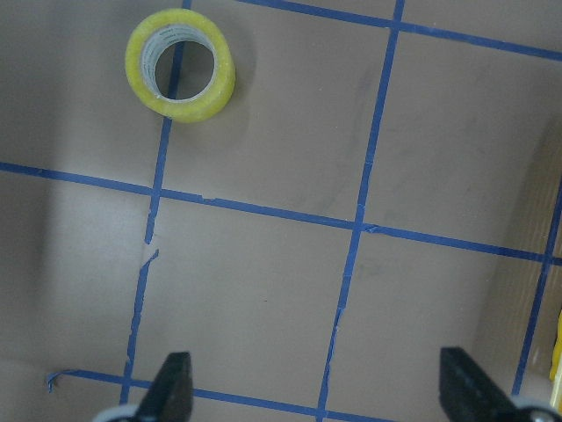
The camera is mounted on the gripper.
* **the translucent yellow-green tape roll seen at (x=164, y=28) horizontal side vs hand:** Left.
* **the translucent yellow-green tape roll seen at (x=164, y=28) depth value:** 0.425 meters.
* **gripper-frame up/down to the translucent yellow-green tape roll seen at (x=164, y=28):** 0.221 meters up.
